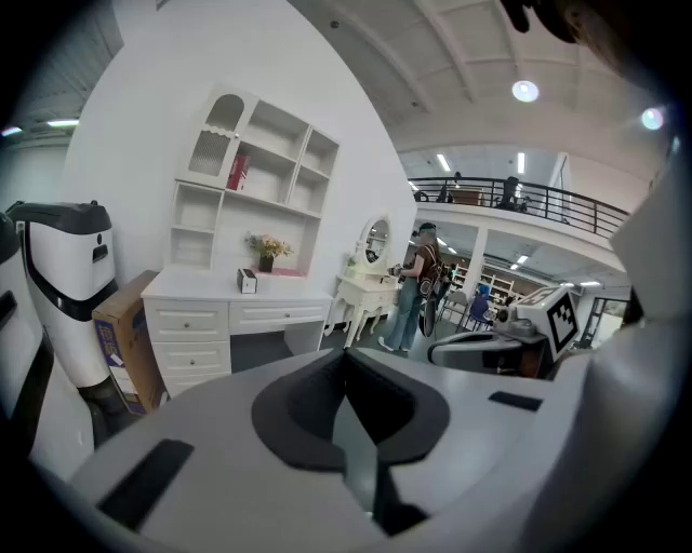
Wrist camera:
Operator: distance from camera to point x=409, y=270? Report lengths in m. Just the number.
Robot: 1.674
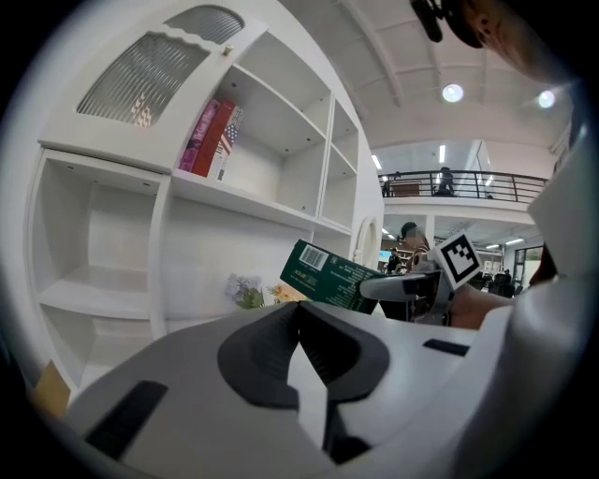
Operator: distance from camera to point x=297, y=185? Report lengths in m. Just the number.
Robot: 0.544
